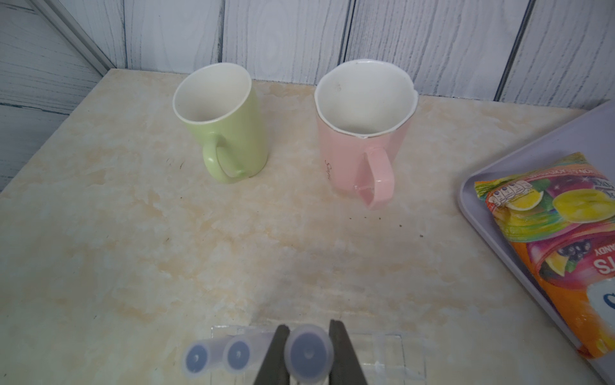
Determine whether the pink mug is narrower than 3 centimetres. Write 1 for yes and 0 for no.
0
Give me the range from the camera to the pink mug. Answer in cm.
20.8
